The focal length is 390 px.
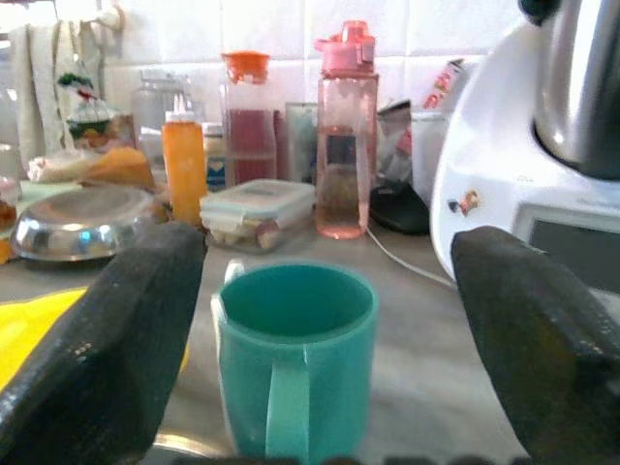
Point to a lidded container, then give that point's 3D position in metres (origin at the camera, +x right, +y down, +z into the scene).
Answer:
[253, 208], at (-0.065, -0.022, 0.471)

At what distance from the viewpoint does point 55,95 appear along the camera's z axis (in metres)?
1.00

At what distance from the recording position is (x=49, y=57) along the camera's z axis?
3.130 ft

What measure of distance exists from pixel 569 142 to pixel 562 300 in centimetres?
36.2

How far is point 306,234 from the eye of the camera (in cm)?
55.5

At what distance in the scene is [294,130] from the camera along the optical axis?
69.3cm

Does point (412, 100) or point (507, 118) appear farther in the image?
point (412, 100)

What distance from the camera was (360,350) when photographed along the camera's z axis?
17.9 centimetres

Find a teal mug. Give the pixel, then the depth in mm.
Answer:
[295, 353], 159 mm

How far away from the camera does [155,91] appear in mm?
843

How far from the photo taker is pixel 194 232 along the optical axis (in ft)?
0.30

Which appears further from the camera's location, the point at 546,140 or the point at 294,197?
the point at 294,197

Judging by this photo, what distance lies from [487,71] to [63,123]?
3.367 feet

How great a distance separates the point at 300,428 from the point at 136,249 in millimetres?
102

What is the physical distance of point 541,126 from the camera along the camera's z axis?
1.280 feet

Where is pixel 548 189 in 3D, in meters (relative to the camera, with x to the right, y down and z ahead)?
(0.217, -0.034, 0.354)

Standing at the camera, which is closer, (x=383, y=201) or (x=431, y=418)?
(x=431, y=418)

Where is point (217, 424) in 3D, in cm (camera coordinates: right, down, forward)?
(-5.4, 11.8, 23.4)
